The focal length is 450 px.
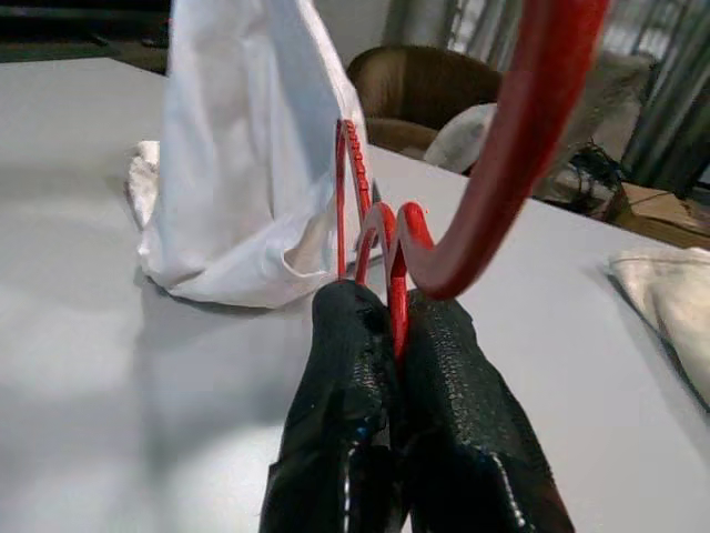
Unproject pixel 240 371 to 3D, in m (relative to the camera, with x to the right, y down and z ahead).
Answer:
(-0.063, 0.061, 0.249)

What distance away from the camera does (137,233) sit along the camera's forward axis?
0.342 metres

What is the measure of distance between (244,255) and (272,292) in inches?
1.05

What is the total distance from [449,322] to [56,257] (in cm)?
31.2

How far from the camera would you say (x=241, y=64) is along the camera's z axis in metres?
0.234

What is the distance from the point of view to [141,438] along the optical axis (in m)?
0.207

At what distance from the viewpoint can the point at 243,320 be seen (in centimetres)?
27.9

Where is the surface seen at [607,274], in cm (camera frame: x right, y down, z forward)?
(25.6, 1.4, 45.1)

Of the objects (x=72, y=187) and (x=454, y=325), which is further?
(x=72, y=187)

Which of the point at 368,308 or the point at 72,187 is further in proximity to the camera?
the point at 72,187

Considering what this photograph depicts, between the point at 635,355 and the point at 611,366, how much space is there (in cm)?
3.4

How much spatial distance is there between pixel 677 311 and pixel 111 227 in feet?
1.471

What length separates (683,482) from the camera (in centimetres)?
25.0

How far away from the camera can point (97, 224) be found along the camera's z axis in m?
0.341

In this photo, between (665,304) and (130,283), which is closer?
(130,283)

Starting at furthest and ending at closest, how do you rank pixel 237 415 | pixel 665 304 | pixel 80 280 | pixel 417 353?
pixel 665 304 → pixel 80 280 → pixel 237 415 → pixel 417 353

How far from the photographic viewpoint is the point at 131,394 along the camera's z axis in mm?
224

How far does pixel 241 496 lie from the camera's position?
195 mm

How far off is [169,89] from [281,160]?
0.066 m

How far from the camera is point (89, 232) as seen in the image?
12.98 inches

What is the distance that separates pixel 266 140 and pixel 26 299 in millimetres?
170

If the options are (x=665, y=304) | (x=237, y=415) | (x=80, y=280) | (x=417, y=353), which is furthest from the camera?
(x=665, y=304)

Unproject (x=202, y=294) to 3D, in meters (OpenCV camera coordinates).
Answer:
(-0.089, 0.020, 0.263)
